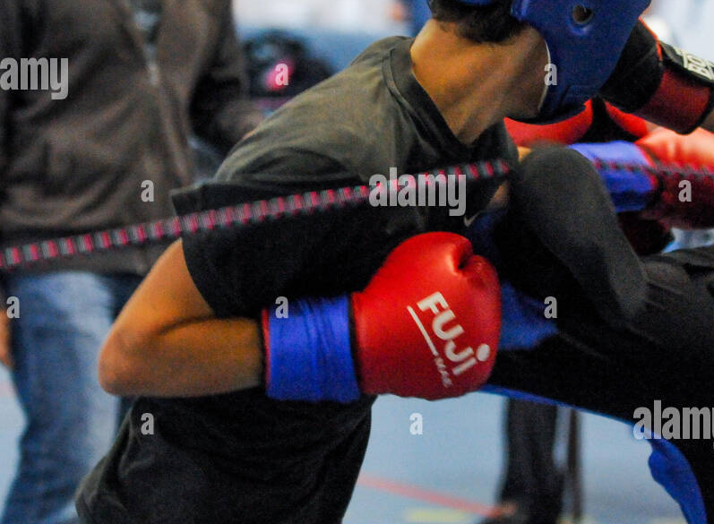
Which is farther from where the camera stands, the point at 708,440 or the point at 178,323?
the point at 708,440

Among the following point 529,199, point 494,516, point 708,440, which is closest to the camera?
point 529,199

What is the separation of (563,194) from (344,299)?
297 millimetres

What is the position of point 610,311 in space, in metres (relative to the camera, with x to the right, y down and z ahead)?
(0.30, 0.06, 1.73)

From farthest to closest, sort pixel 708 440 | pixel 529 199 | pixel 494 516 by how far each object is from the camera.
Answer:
pixel 494 516 > pixel 708 440 > pixel 529 199

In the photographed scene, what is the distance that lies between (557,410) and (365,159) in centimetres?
312

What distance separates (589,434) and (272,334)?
165 inches

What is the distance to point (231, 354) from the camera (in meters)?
1.76

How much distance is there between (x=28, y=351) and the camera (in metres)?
3.12

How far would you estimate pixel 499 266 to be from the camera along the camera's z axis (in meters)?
1.97

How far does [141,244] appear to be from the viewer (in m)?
3.23

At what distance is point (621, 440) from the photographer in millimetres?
5665

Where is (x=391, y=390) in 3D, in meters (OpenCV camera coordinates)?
(0.04, 0.16, 1.79)

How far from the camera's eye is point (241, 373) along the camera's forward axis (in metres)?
1.77

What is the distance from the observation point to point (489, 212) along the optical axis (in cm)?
205

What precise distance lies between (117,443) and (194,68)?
144cm

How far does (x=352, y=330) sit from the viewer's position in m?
1.75

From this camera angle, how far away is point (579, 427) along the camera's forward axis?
4.64 meters

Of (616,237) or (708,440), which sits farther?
(708,440)

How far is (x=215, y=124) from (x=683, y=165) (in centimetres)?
139

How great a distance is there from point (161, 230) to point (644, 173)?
31.2 inches

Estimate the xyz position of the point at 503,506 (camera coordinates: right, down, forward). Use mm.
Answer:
(450, 753, 4555)

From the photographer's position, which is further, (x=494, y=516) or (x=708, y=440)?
(x=494, y=516)
